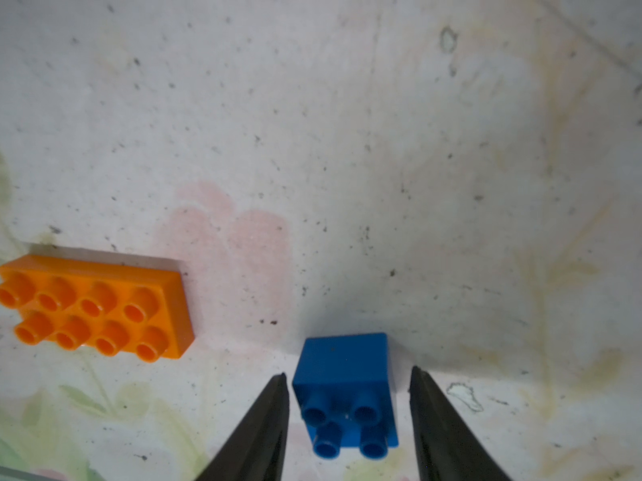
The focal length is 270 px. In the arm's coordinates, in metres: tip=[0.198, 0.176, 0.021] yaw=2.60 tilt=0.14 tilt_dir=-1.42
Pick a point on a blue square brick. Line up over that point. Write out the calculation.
Blue square brick: pixel (345, 391)
Spot straight below the gripper: (348, 389)
Gap right in the image ≈ 0.000 m
Gap up in the image ≈ 0.008 m
Image right, in the arm's axes = (cos(yaw), sin(yaw)) = (cos(2.60), sin(2.60)) = (-0.857, 0.516)
Image up, in the arm's axes = (-sin(yaw), cos(yaw)) = (-0.516, -0.857)
Move = gap right × image right + gap up × image up = 0.000 × (-0.857, 0.516) + 0.008 × (-0.516, -0.857) = (-0.004, -0.007) m
Target = tip + move = (0.198, 0.176) + (-0.004, -0.007) = (0.194, 0.169) m
Length of the move = √((-0.004)² + (-0.007)²) = 0.008 m
Already lined up (within 0.02 m)? 0.008 < 0.02, so yes
